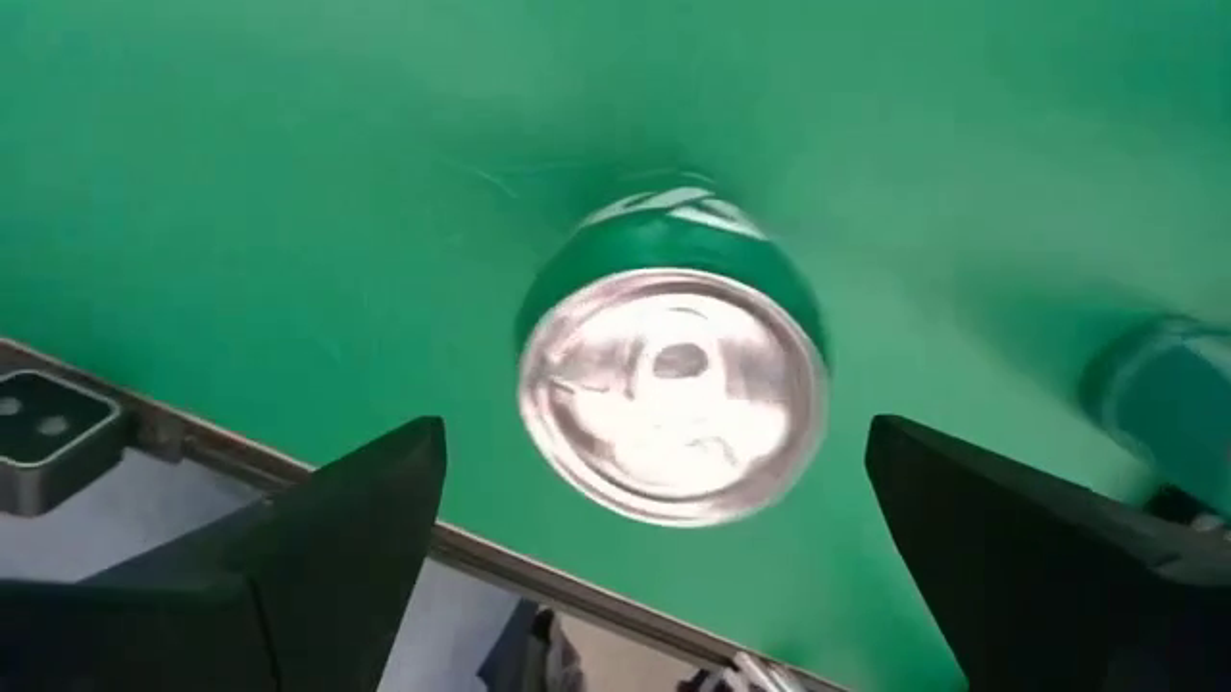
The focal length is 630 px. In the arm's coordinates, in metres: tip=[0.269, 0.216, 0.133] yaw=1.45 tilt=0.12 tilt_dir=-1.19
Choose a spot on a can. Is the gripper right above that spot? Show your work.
Can: pixel (674, 373)
Spot straight below the gripper: (674, 419)
Error right in the picture: about -0.001 m
Error up in the picture: about 0.009 m
Picture right, in the arm's axes = (cos(yaw), sin(yaw)) = (cos(1.45), sin(1.45)) = (0.121, 0.993)
Picture up, in the arm's axes = (-sin(yaw), cos(yaw)) = (-0.993, 0.121)
Move = error right * picture right + error up * picture up = -0.001 * (0.121, 0.993) + 0.009 * (-0.993, 0.121) = (-0.009, 0.000) m
Target = tip + move = (0.269, 0.216) + (-0.009, 0.000) = (0.260, 0.216) m
Distance to move = sqrt((-0.009)^2 + 0.000^2) = 0.009 m
Lined up (within 0.02 m)? 0.009 < 0.02, so yes
